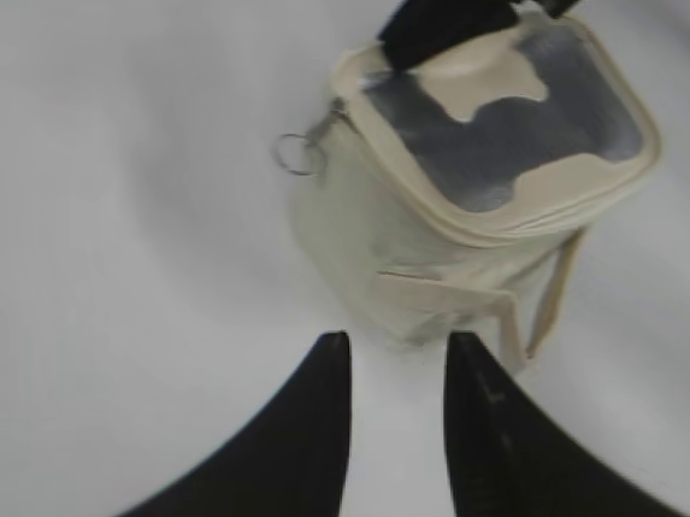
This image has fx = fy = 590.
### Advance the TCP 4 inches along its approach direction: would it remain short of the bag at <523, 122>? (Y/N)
Y.

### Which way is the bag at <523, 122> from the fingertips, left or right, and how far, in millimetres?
59 millimetres right.

